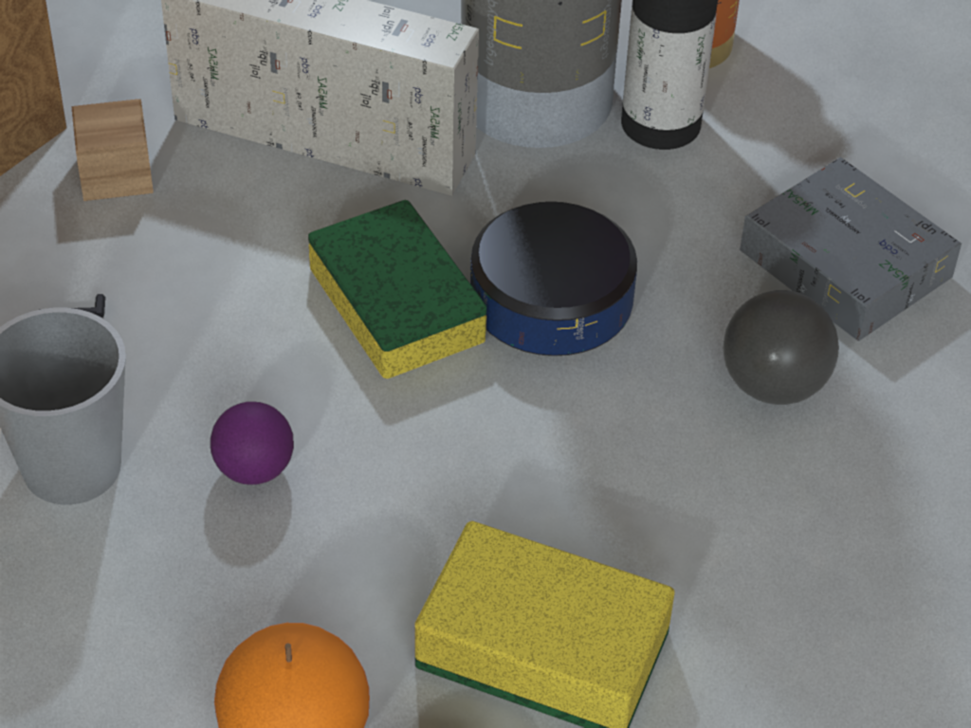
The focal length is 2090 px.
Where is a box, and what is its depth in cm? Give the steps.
Position in the image: (330, 82)
Edges: (165, 35), (476, 115)
Span in pixels = sqrt((476 - 165)^2 + (115 - 35)^2) = 321 px
Real span: about 17.4 cm
Distance from the camera = focal length * real span / span in pixels = 2090 * 17.4 / 321 = 113.3 cm
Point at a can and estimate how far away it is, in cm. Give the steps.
Position in the image: (554, 278)
Edges: (470, 278), (635, 278)
Span in pixels = 635 - 470 = 165 px
Real span: about 8.3 cm
Distance from the camera = focal length * real span / span in pixels = 2090 * 8.3 / 165 = 105.1 cm
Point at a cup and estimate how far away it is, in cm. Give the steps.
Position in the image: (60, 378)
Edges: (63, 308), (63, 503)
Span in pixels = 503 - 308 = 195 px
Real span: about 9.3 cm
Distance from the camera = focal length * real span / span in pixels = 2090 * 9.3 / 195 = 99.7 cm
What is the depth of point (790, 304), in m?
1.010
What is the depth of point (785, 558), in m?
0.978
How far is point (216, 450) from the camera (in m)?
0.979
